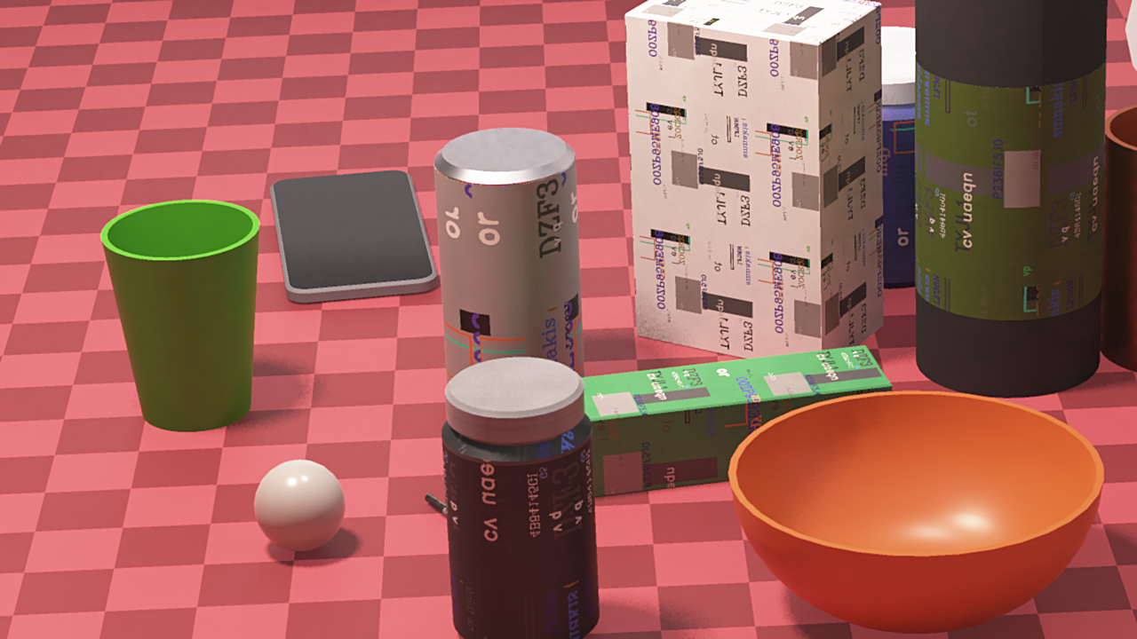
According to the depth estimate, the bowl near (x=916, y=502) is 5 ft from the camera.
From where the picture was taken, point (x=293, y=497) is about 5 ft away.
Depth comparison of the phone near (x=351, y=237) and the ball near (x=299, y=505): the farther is the phone.
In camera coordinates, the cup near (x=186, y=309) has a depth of 5 ft.
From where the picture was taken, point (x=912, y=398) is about 5 ft away.
